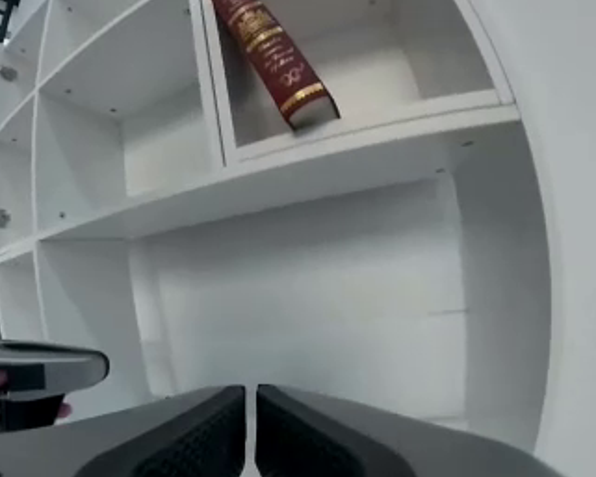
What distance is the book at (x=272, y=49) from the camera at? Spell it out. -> Twenty-four centimetres.
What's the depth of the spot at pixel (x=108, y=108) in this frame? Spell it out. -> Fifty-four centimetres.
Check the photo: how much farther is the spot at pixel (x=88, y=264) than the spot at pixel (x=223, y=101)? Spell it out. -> Nineteen centimetres.
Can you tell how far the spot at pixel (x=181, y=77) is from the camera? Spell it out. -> Fifty-three centimetres.
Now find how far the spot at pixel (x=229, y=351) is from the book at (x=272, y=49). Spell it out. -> Fifty-six centimetres.
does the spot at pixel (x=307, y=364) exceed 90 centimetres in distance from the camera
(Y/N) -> N.
